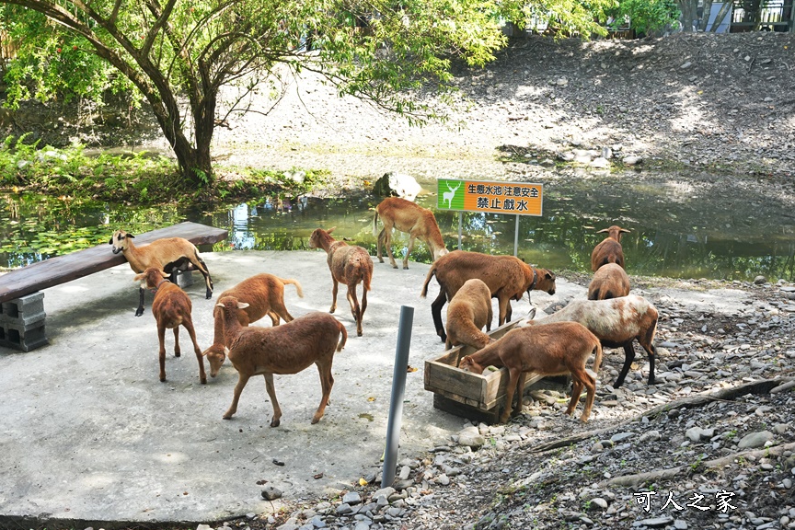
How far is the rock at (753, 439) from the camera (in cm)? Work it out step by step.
Opposite edges: (738, 443), (773, 437)
Real size ≈ 21.0 cm
Size in pixels = sqrt((773 - 738)^2 + (443 - 437)^2) = 36 px
Focal length ≈ 740 px
Depth = focal length * real size / size in pixels = 740 * 21.0 / 36 = 431.7 cm
